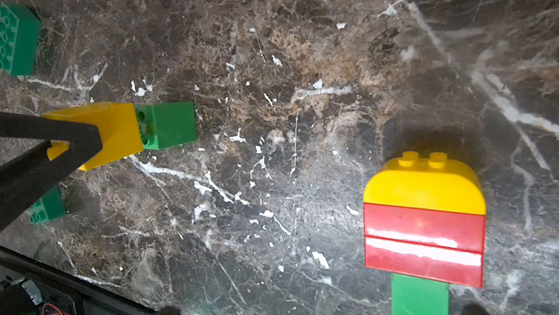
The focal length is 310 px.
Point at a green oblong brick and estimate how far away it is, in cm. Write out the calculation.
Location: (15, 39)
Edge pixels: (12, 75), (19, 4)
Apparent size = √((19 - 12)² + (75 - 4)²) = 71 px
True size ≈ 7.1 cm
Depth = focal length × true size / apparent size = 310 × 7.1 / 71 = 31.0 cm
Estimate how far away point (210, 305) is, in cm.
29.6
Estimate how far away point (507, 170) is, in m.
0.17
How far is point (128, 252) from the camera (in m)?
0.33
